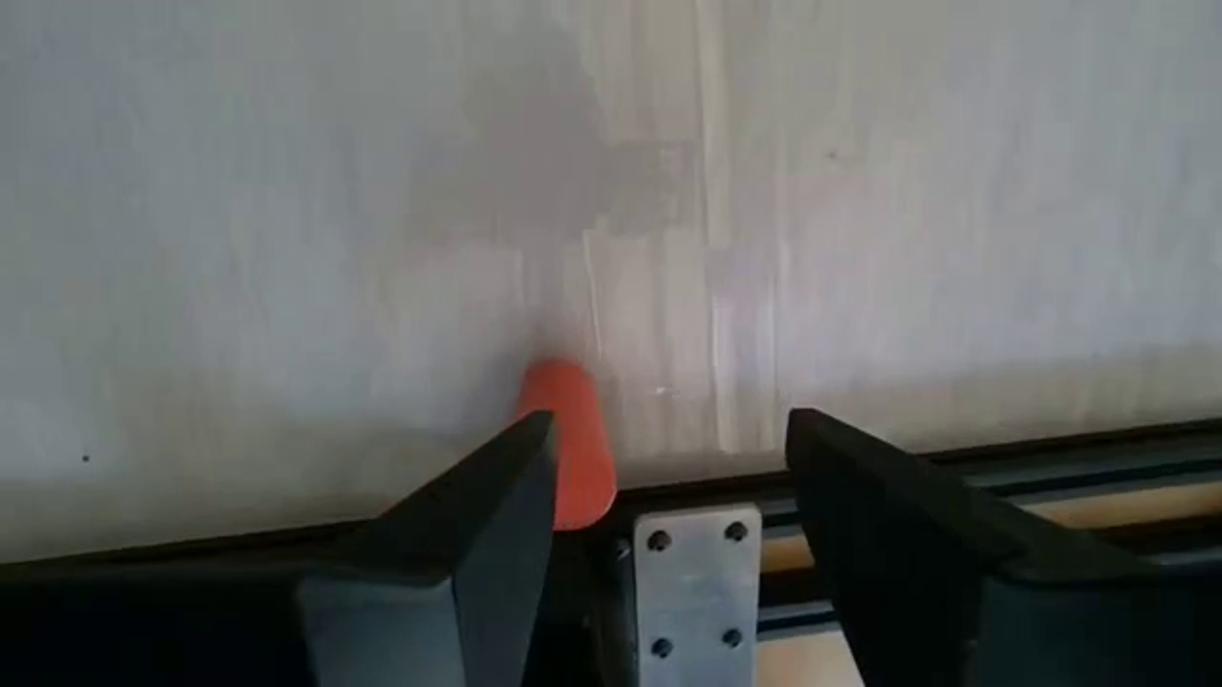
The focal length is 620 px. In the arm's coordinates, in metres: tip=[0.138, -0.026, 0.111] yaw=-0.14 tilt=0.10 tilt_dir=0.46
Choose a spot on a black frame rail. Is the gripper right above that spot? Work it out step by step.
Black frame rail: at (993, 476)
Spot straight below the gripper: (609, 297)
Error right in the image ≈ 0.156 m
Error up in the image ≈ -0.075 m
Image right, in the arm's axes = (cos(yaw), sin(yaw)) = (cos(-0.14), sin(-0.14)) = (0.990, -0.140)
Image up, in the arm's axes = (-sin(yaw), cos(yaw)) = (0.140, 0.990)
Move = error right · image right + error up · image up = 0.156 · (0.990, -0.140) + (-0.075) · (0.140, 0.990) = (0.144, -0.096) m
Target = tip + move = (0.138, -0.026) + (0.144, -0.096) = (0.282, -0.122) m
Length of the move = √(0.144² + (-0.096)²) = 0.173 m
Lined up (within 0.02 m)? 0.173 ≥ 0.02, so no
